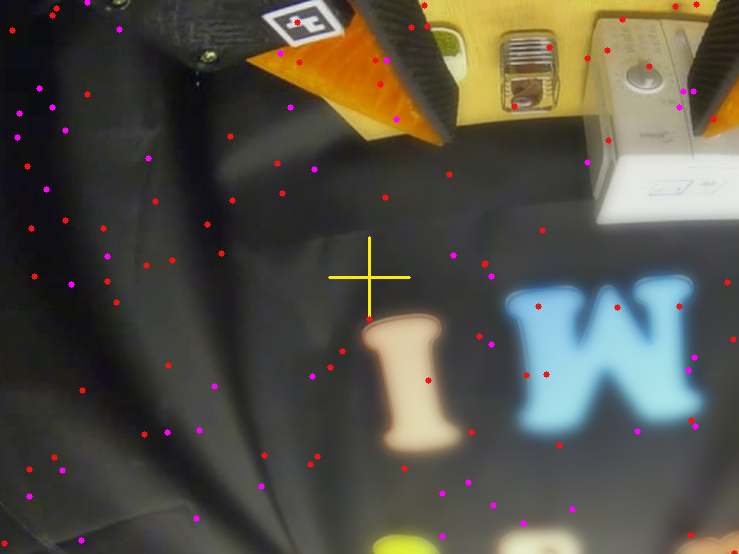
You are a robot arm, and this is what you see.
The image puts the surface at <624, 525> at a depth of 27.6 inches.
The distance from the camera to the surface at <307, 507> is 37.6 inches.
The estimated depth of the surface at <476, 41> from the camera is 20.4 inches.
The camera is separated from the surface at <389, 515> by 35.9 inches.
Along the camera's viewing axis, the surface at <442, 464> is 33.8 inches out.
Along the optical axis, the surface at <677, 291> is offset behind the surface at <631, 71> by 11.3 inches.
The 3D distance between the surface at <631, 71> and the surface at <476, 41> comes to 8.3 inches.
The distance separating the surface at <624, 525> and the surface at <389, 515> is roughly 20.1 inches.
